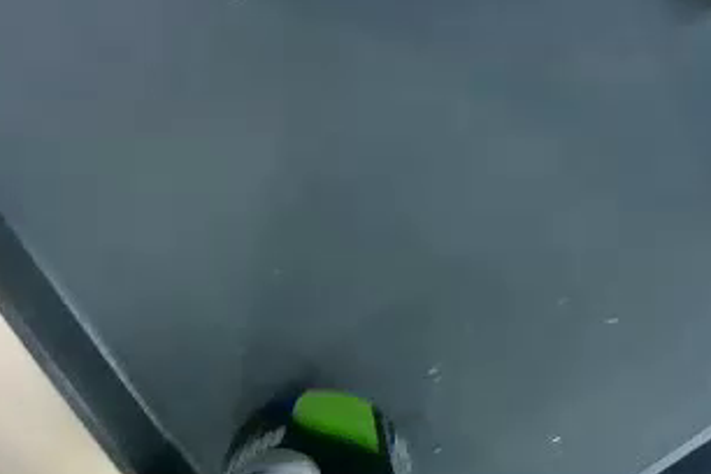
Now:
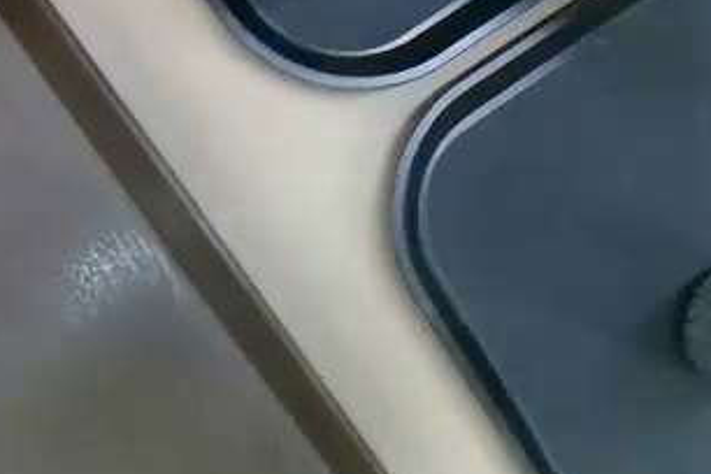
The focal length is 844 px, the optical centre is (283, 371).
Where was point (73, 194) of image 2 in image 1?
out of view
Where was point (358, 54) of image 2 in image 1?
out of view
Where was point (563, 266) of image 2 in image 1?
out of view
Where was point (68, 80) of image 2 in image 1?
out of view
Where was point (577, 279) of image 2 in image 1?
out of view
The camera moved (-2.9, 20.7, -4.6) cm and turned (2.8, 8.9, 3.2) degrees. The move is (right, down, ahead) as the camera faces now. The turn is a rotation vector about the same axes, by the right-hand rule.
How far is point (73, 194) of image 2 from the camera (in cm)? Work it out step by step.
In image 1: out of view, so can't triangulate
Depth by eye ≈ 30.0 cm
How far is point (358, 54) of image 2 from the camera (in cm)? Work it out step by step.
In image 1: out of view, so can't triangulate
Depth by eye ≈ 30.3 cm
